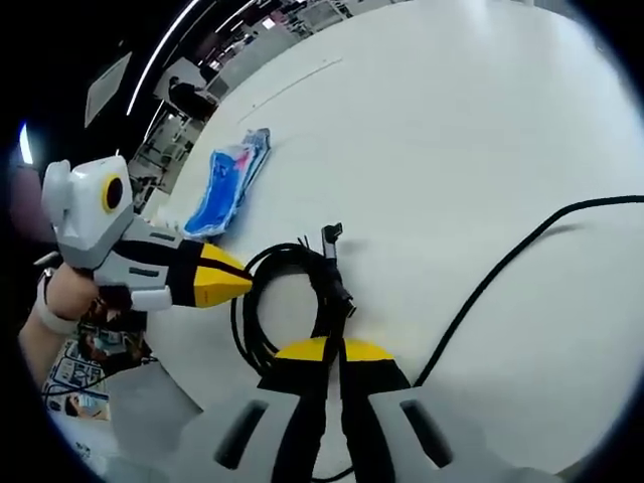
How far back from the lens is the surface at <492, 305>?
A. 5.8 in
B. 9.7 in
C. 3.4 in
C
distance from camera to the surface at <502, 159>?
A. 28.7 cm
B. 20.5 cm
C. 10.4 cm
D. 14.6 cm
C
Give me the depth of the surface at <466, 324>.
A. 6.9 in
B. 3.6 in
B
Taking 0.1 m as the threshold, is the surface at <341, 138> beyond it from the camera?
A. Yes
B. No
A
